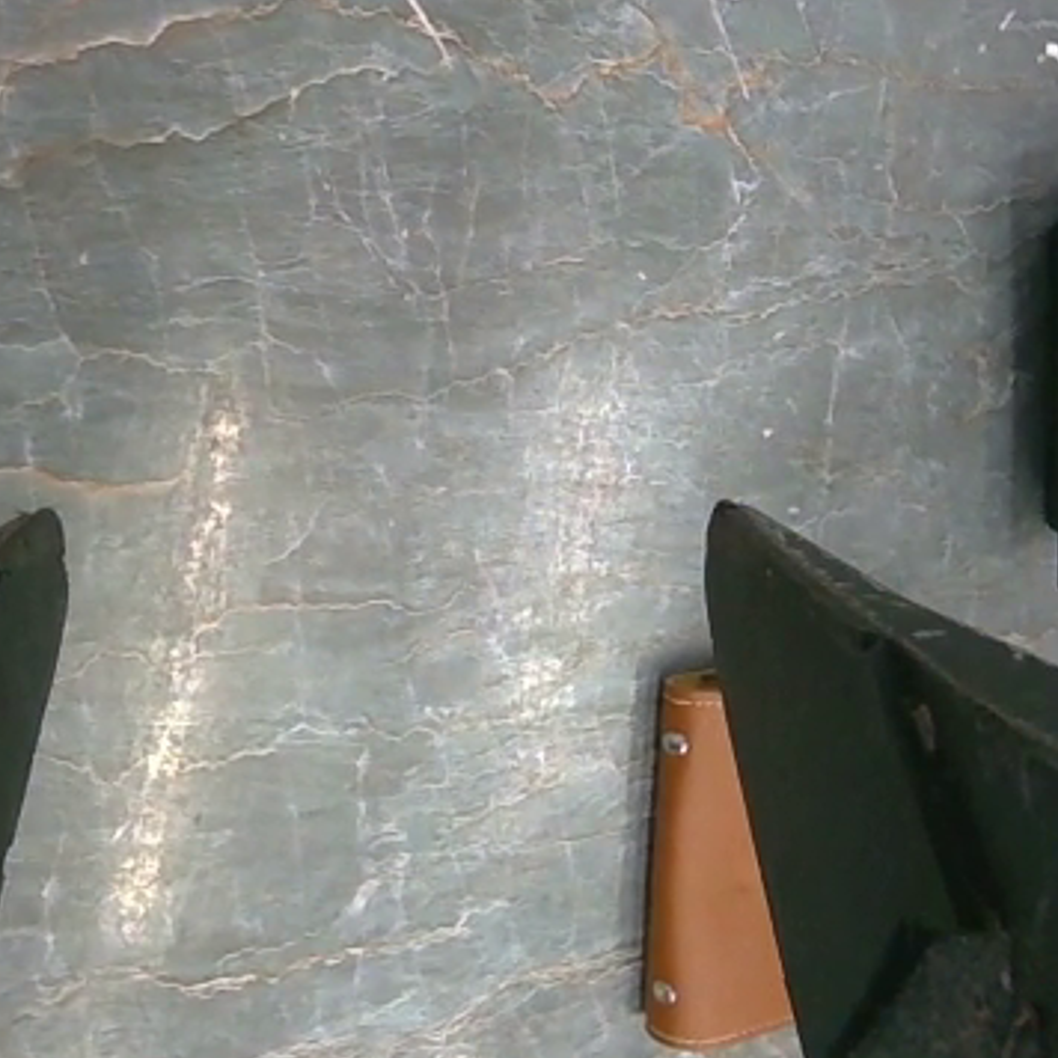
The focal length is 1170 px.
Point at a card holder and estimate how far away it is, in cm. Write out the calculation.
Pixel: (714, 866)
Edges: (660, 702), (724, 1044)
Size in pixels = √((724 - 660)² + (1044 - 702)²) = 348 px
Real size ≈ 10.0 cm
Distance from the camera = focal length · real size / size in pixels = 1170 · 10.0 / 348 = 33.6 cm
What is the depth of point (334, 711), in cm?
28.2
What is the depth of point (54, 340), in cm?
24.3
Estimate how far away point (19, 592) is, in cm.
13.1
